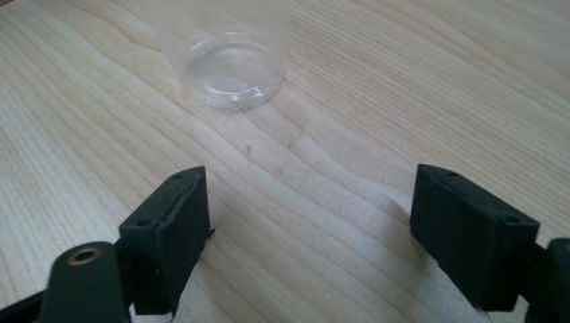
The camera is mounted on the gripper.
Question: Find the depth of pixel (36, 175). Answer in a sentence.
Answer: Pixel (36, 175) sits 113 millimeters from the camera.

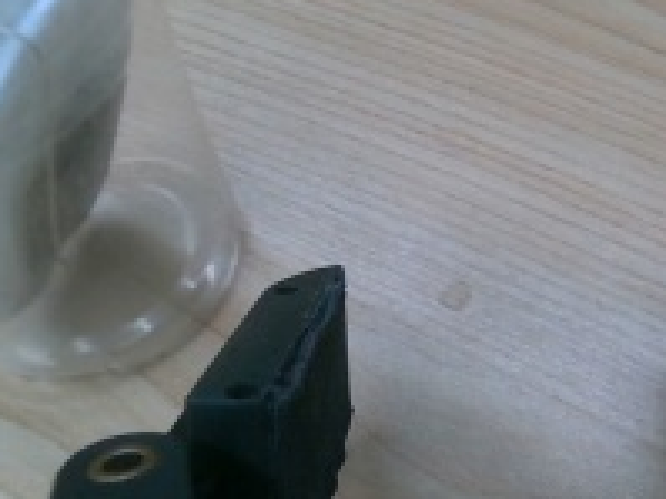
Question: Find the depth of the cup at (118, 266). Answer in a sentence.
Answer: The cup at (118, 266) sits 137 millimeters from the camera.

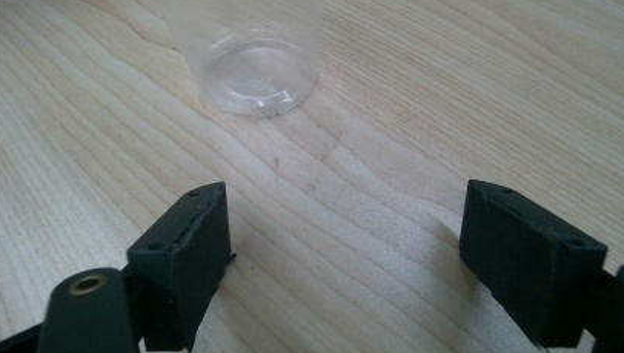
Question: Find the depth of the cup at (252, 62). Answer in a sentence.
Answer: The cup at (252, 62) sits 143 millimeters from the camera.

